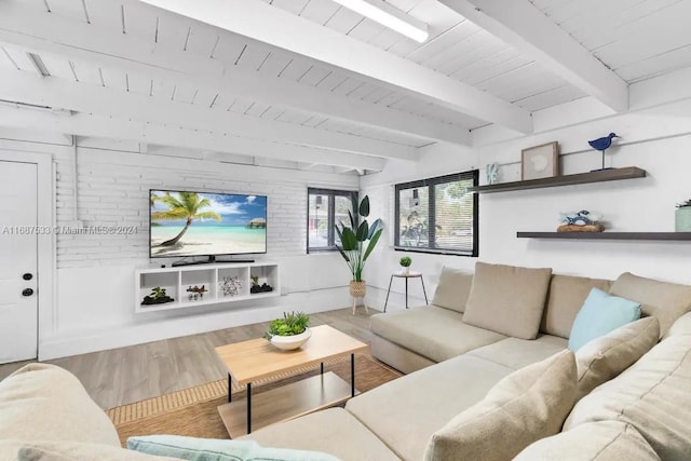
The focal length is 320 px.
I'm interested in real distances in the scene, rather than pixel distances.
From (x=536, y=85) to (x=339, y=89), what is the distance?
1534 mm

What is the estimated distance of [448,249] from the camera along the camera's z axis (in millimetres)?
3936

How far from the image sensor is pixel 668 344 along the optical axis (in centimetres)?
110

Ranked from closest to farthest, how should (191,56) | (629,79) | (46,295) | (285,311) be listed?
(191,56) → (629,79) → (46,295) → (285,311)

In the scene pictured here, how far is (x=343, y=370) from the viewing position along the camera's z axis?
2848mm

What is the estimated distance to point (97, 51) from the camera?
1718mm

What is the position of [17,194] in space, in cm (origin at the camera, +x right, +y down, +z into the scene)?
(-328, -36, 317)

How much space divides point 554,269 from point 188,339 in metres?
3.93

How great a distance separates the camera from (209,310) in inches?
166

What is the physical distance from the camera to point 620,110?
2.39 m

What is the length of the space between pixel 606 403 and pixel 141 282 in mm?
4292

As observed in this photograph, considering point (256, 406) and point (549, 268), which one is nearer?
point (256, 406)

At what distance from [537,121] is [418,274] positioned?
209 centimetres

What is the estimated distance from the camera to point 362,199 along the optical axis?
5.43 m

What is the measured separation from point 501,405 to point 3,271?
4.42 m

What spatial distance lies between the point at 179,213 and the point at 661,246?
4.60m

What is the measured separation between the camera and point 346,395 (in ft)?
7.50

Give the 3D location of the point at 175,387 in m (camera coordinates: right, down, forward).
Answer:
(-1.40, 1.29, 2.60)

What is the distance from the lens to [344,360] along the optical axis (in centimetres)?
307

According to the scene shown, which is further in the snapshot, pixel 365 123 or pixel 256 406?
pixel 365 123

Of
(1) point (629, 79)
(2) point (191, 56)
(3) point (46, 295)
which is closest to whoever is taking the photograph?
(2) point (191, 56)

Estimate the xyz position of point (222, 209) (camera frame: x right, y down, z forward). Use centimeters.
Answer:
(-160, -27, 414)

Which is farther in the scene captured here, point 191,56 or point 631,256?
point 631,256
